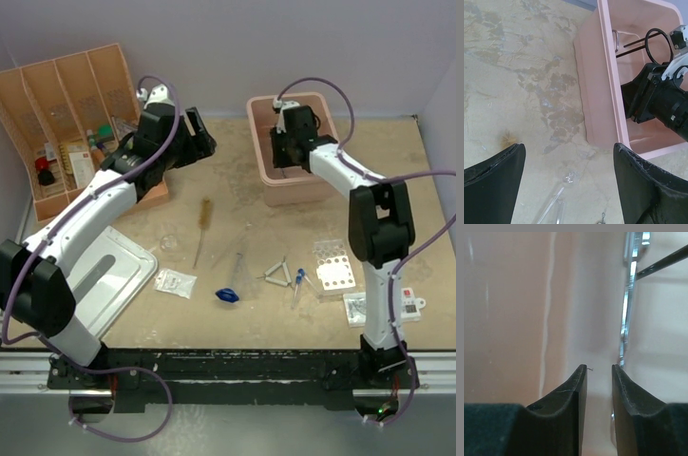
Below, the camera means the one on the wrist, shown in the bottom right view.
Query: lateral delta fingertips to the forceps seen at [628, 302]
a. left: 2.8 cm b. right: 2.8 cm
Result: b.
Query: fingertips to the forceps seen at [628, 302], forward component along the approach axis only?
a. 7.7 cm b. 4.5 cm
Result: a.
